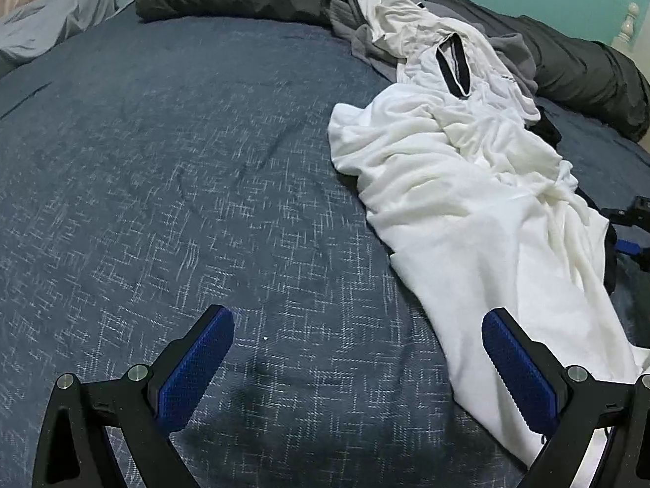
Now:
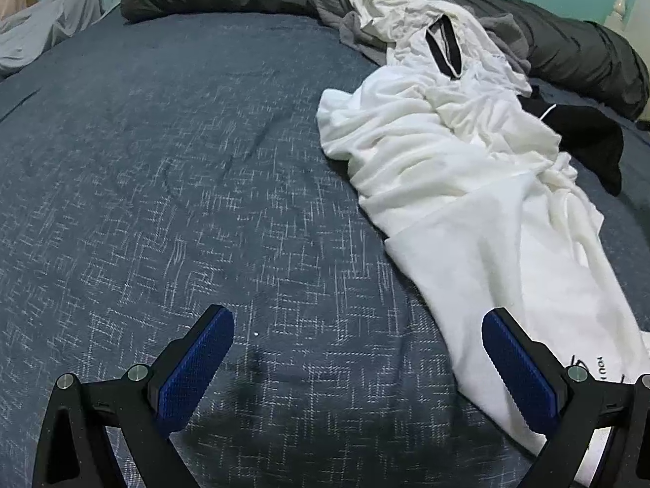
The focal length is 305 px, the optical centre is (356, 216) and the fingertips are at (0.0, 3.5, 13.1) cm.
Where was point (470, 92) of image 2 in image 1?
[476, 112]
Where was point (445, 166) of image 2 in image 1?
[450, 186]
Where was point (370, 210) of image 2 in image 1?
[377, 225]
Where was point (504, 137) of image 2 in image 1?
[507, 158]
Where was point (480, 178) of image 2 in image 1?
[482, 199]
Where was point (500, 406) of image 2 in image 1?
[493, 415]
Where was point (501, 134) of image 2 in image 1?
[505, 154]
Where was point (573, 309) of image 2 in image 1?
[565, 325]
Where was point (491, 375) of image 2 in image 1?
[486, 385]
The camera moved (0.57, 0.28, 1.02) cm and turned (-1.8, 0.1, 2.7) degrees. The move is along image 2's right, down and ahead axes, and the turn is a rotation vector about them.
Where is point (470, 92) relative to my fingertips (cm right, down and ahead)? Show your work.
Match in image 1: (476, 112)
Lens distortion: too large to triangulate
Depth ≈ 26.1 cm
Right of the camera ≈ 10.9 cm
Down from the camera ≈ -11.9 cm
Offset = (right, down, depth) − fingertips = (10.9, -11.9, 26.1) − (0.0, 3.5, 13.1) = (10.9, -15.4, 13.0) cm
If I closed now, would that point be between the fingertips? no
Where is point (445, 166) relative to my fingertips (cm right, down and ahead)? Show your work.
Match in image 1: (450, 186)
Lens distortion: small
Without the rotation = (450, 186) rotated by (1.8, -0.1, -2.7) degrees = (448, 172)
Shift in y = 172 − 166 = 6 px, too small to triangulate
Depth ≈ 19.3 cm
Right of the camera ≈ 5.9 cm
Down from the camera ≈ -3.3 cm
Offset = (right, down, depth) − fingertips = (5.9, -3.3, 19.3) − (0.0, 3.5, 13.1) = (5.9, -6.8, 6.2) cm
If I closed now, would that point be between the fingertips? no
